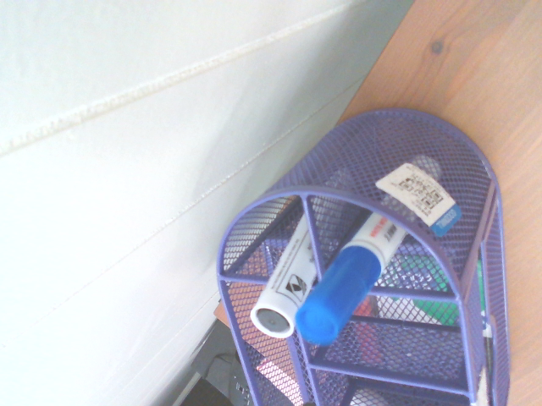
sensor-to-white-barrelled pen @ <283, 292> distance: 19 cm
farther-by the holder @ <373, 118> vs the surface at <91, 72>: 14 cm
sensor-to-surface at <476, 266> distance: 20 cm
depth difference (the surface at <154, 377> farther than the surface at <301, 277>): 48 cm
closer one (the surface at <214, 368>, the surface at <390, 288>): the surface at <390, 288>
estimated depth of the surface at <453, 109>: 25 cm
